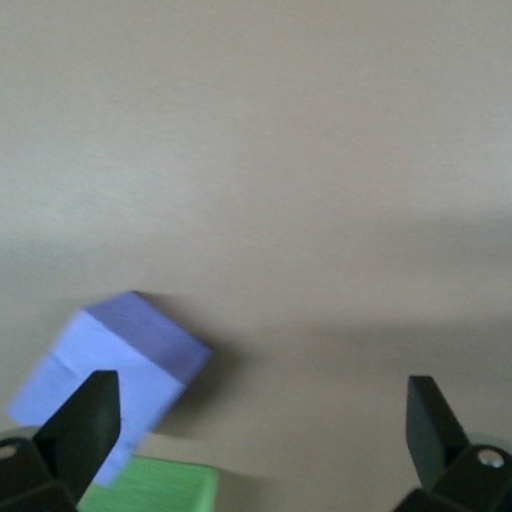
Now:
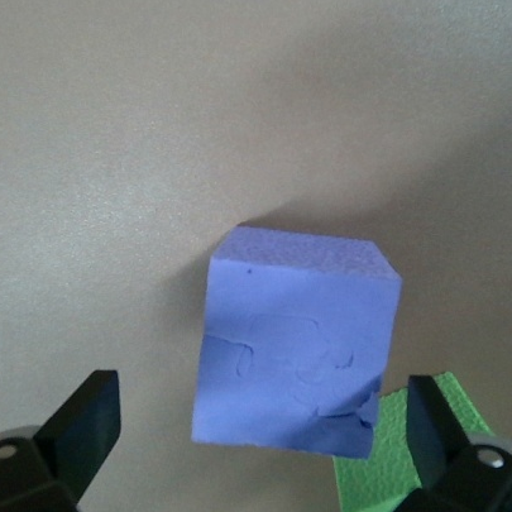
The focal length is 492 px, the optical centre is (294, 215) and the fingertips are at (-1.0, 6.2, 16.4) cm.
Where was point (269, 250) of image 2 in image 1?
[127, 321]
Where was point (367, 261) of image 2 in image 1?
[184, 362]
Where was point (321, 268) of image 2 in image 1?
[142, 351]
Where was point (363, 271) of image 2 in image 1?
[168, 368]
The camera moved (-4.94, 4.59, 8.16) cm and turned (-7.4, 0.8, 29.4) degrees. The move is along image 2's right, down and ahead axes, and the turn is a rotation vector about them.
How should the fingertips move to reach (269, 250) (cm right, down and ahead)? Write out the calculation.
Match in image 1: (127, 321)
Lens distortion: small
With the camera's turn undone = (127, 321) rotated by (7.4, -0.8, -29.4) degrees = (181, 327)
Shift in x = 181 − 269 = -88 px
Pixels from centre = 181 − 294 = -113 px
Depth = (focal length × move right − pixels from centre × move ahead) / shift = (492 × (-4.94) − (-113) × 8.16) / (-88) = (-2430.48 − (-922.08)) / (-88) = -1508.4 / (-88) = 17.1 cm
Right of the camera = (x − centre x) × depth / focal length = (269 − 294) × 17.1 / 492 = -0.9 cm
Down from the camera = (y − centre y) × depth / focal length = (250 − 215) × 17.1 / 492 = 1.2 cm
From the fingertips = (right, down, depth) − fingertips = (-0.9, 1.2, 17.1) − (-1.0, 6.2, 16.4) = (0.1, -5.0, 0.7) cm
Would closing now pinch that exact spot? no
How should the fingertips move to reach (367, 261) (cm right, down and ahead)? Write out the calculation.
Match in image 1: (184, 362)
Lens distortion: small
With the camera's turn undone = (184, 362) rotated by (7.4, -0.8, -29.4) degrees = (249, 333)
Shift in x = 249 − 367 = -118 px
Pixels from centre = 249 − 294 = -45 px
Depth = (focal length × move right − pixels from centre × move ahead) / shift = (492 × (-4.94) − (-45) × 8.16) / (-118) = (-2430.48 − (-367.2)) / (-118) = -2063.28 / (-118) = 17.5 cm
Right of the camera = (x − centre x) × depth / focal length = (367 − 294) × 17.5 / 492 = 2.6 cm
Down from the camera = (y − centre y) × depth / focal length = (261 − 215) × 17.5 / 492 = 1.6 cm
From the fingertips = (right, down, depth) − fingertips = (2.6, 1.6, 17.5) − (-1.0, 6.2, 16.4) = (3.6, -4.6, 1.1) cm
Would closing now pinch that exact spot? no
